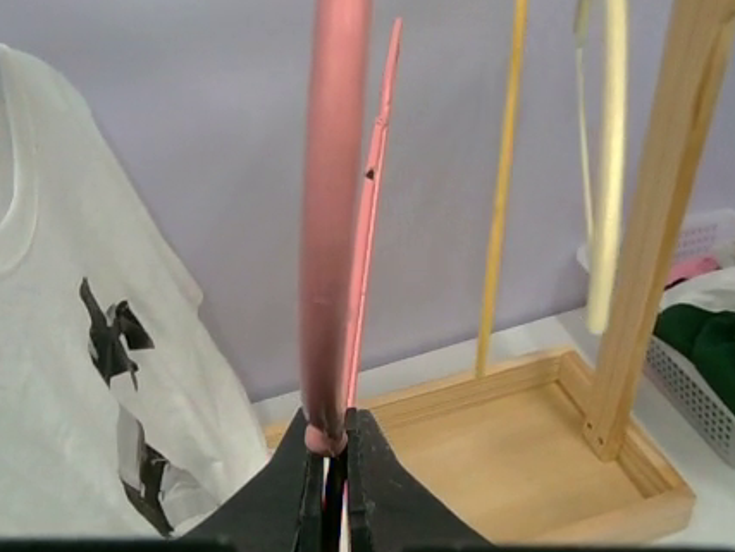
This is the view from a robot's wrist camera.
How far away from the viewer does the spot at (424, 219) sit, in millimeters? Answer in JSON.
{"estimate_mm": 760}
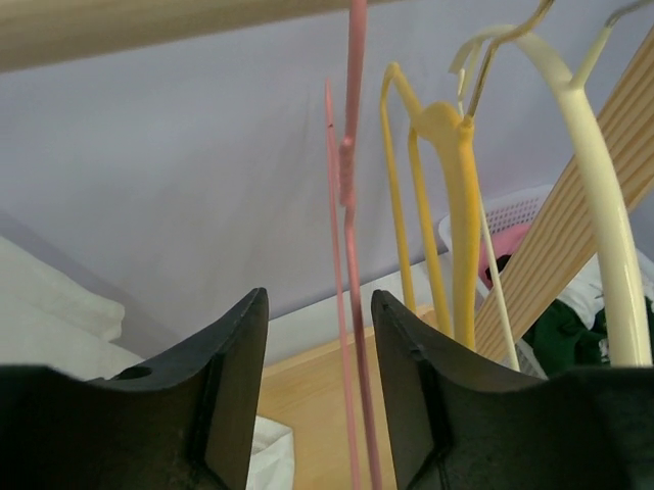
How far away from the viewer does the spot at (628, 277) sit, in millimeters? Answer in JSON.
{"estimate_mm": 131}
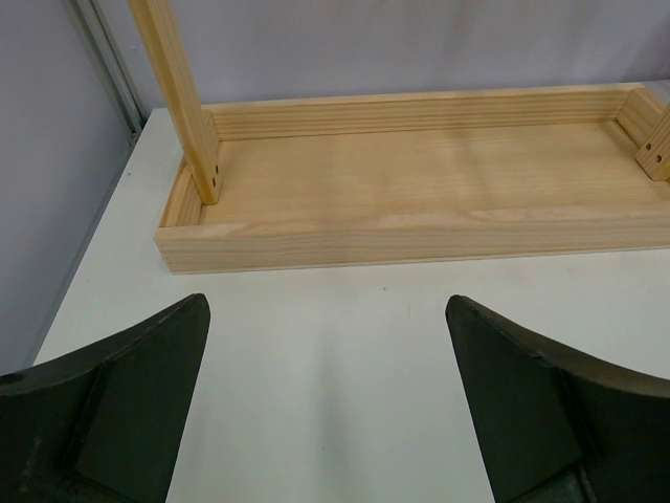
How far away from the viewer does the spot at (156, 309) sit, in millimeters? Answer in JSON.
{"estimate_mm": 381}
